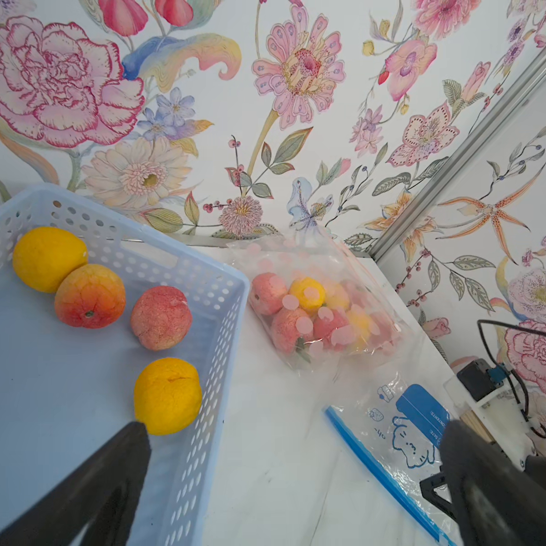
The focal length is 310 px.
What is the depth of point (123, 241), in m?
0.367
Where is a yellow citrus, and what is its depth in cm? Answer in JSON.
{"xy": [50, 253], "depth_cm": 30.8}
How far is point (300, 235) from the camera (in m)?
0.724
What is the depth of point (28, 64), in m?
0.311
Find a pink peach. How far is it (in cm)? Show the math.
Position in the image: (268, 290)
Opposite edges: (264, 315), (272, 273)
Size in the image = sqrt((272 - 264)^2 + (315 - 273)^2) = 43 px
True size ≈ 6.1 cm
Depth = focal length * true size / size in the image = 310 * 6.1 / 43 = 44.0 cm
